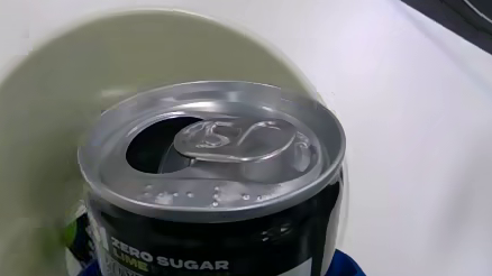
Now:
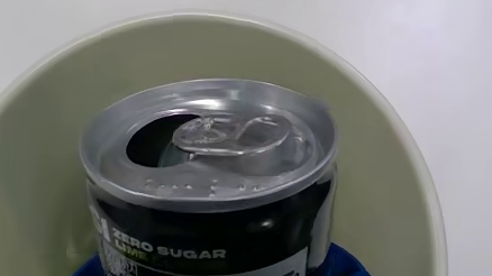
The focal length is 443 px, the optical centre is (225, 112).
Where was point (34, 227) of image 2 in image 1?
[20, 176]
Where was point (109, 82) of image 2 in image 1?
[94, 59]
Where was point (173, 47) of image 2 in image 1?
[149, 36]
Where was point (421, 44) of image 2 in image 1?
[347, 62]
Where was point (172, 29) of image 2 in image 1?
[150, 21]
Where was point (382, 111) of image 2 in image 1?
[309, 94]
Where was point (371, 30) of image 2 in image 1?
[306, 47]
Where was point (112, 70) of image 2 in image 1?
[99, 49]
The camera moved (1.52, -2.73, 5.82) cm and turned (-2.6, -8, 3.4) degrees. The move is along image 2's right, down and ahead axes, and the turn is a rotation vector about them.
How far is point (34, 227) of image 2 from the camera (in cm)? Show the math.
Same point in image 1: (20, 176)
Lens distortion: small
Corrected for the turn = (20, 176) rotated by (2.6, 8, -3.4) degrees = (95, 162)
Shift in y = 162 - 227 = -65 px
Pixels from centre = 162 - 112 = 50 px
Depth = (focal length * move down - pixels from centre * move ahead) / shift = (443 * (-2.73) - 50 * 5.82) / (-65) = (-1209.39 - 291) / (-65) = -1500.39 / (-65) = 23.1 cm
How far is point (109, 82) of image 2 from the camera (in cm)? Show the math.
Same point in image 1: (94, 59)
Lens distortion: small
Corrected for the turn = (94, 59) rotated by (2.6, 8, -3.4) degrees = (155, 46)
Shift in x = 155 - 109 = 46 px
Pixels from centre = 155 - 225 = -70 px
Depth = (focal length * move right - pixels from centre * move ahead) / shift = (443 * 1.52 - (-70) * 5.82) / 46 = (673.36 - (-407.4)) / 46 = 1080.76 / 46 = 23.5 cm
